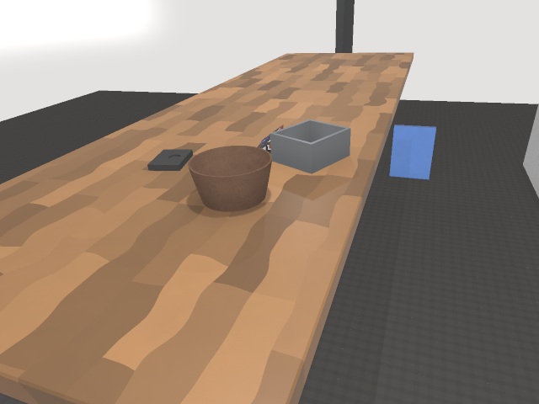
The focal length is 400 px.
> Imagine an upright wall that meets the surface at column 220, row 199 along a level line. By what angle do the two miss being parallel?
13 degrees.
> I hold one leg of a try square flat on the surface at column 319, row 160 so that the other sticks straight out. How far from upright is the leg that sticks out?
90 degrees.
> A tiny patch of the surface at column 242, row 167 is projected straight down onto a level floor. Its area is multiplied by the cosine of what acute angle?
78 degrees.
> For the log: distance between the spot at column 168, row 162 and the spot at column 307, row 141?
23.7 cm.
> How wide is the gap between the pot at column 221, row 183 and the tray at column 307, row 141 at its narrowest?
7.2 cm.
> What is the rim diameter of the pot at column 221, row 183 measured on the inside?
10.9 cm.
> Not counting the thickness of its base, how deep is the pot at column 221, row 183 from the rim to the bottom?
4.7 cm.
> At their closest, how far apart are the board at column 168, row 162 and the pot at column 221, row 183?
9.4 cm.
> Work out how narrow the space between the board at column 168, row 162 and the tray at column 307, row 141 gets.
14.7 cm.
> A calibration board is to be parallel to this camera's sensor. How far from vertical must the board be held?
28 degrees.
